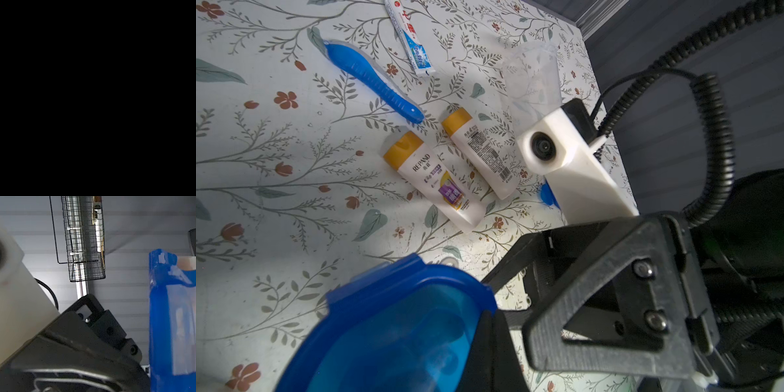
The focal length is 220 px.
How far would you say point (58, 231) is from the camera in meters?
0.733

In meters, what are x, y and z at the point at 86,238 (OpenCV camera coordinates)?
(-0.029, -0.160, 0.707)

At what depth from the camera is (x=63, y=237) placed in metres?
0.738

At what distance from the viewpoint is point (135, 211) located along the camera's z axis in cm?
66.3

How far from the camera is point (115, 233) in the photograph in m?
0.707

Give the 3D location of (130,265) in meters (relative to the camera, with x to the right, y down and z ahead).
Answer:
(0.112, -0.089, 0.740)

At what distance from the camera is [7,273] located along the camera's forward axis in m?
0.144

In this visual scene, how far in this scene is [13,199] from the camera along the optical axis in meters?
0.724

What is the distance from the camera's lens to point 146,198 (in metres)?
0.641

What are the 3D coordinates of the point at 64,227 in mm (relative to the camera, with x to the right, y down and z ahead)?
(-87, -181, 683)

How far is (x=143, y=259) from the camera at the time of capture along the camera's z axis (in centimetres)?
72.2

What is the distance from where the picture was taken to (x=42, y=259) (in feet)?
2.570
